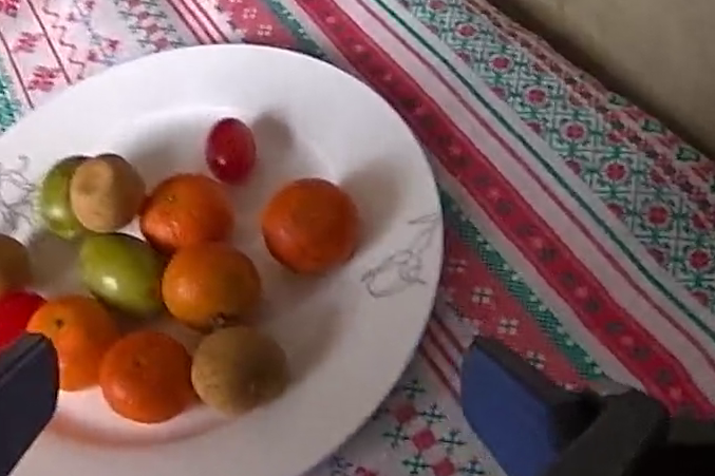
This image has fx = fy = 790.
### Taking the green plums as the reference point, is the brown longan-looking fruits to the right or to the left in the picture?
right

### vertically in the picture, does the orange mandarins go down or up to reach the green plums?
up

### Which way does the brown longan-looking fruits have to go in the picture to reach the green plums? Up or down?
up

### Assess: is one of the brown longan-looking fruits narrow enough for a finger spread of 2 inches?
yes

### Which way sideways should the orange mandarins move so that it sits halfway across the photo horizontally?
right

